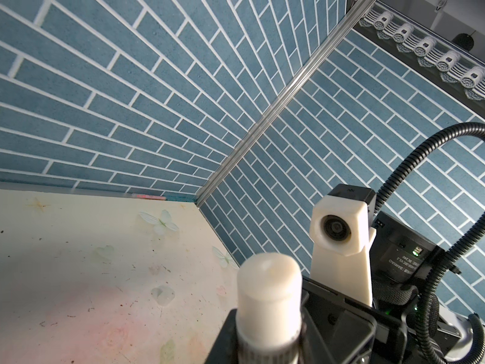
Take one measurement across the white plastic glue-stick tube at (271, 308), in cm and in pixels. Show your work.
True size ≈ 2.1 cm
Opposite edges: (237, 308), (300, 308)
Size in pixels = 300 - 237 = 63 px
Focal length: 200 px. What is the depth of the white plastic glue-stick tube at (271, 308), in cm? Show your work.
Depth = focal length · true size / size in pixels = 200 · 2.1 / 63 = 6.7 cm
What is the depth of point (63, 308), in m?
0.305
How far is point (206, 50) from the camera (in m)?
0.456
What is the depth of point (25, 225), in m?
0.343
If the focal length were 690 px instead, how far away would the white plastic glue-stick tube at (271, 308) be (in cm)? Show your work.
Depth = focal length · true size / size in pixels = 690 · 2.1 / 63 = 23.0 cm
